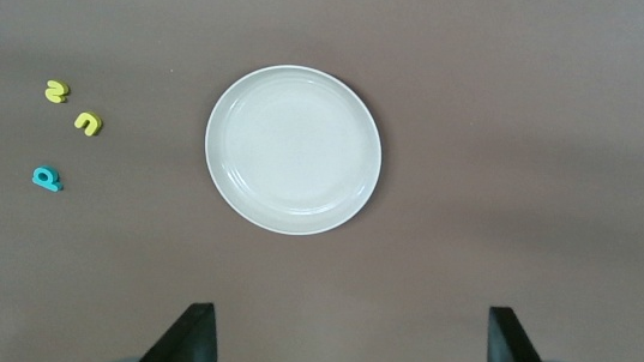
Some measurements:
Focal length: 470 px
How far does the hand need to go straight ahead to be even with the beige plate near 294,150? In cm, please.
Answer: Only counting the approach direction, the beige plate near 294,150 is forward of the fingertip plane by 38.0 centimetres.
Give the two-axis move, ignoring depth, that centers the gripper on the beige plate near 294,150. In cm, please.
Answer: Centering the claw on the beige plate near 294,150 means moving it 9.3 centimetres to the left and 1.3 centimetres up.
